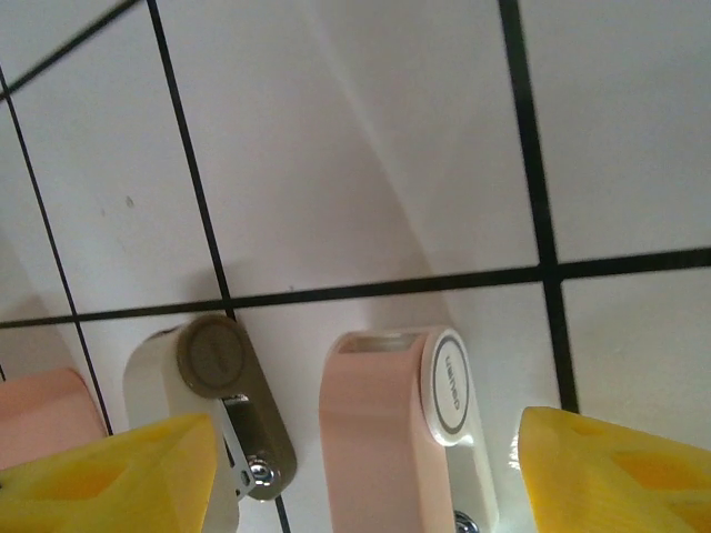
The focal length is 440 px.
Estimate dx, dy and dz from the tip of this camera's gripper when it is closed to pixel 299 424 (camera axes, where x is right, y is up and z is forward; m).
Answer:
(-0.020, -0.016, 0.050)

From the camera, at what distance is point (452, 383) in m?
0.098

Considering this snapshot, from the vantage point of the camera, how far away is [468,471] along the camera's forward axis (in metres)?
0.111

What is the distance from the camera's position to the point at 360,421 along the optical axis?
0.089 metres

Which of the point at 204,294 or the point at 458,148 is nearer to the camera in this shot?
the point at 458,148

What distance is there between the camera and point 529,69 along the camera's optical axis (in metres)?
0.088

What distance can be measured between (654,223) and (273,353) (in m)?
0.108

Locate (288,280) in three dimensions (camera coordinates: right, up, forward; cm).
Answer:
(-2.0, -0.3, 13.1)

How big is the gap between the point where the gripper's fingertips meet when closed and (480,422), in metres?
0.035

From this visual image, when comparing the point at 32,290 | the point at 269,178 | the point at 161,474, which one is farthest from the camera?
the point at 32,290

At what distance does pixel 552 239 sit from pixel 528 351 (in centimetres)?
2.7

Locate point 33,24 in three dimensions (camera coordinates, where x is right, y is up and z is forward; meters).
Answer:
(-0.121, 0.093, 0.164)

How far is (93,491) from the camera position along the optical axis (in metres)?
0.072

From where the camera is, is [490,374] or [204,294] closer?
[490,374]

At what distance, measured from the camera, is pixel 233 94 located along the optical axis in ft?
0.413

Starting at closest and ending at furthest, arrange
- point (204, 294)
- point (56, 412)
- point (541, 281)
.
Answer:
point (541, 281)
point (204, 294)
point (56, 412)

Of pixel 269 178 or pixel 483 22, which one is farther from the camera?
pixel 269 178

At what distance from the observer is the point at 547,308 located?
97 mm

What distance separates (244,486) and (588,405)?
10.2 cm

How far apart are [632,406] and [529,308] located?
0.096ft

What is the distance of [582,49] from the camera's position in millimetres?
83

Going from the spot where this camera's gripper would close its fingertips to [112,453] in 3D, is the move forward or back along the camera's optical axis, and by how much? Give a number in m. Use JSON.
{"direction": "back", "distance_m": 0.020}

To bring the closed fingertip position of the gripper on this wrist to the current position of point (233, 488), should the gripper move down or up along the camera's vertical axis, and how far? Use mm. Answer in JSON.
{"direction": "down", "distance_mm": 29}

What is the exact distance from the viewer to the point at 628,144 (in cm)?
8.3

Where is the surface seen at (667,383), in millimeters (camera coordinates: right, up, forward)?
(64, -23, 89)

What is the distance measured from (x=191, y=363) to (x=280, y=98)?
0.080m
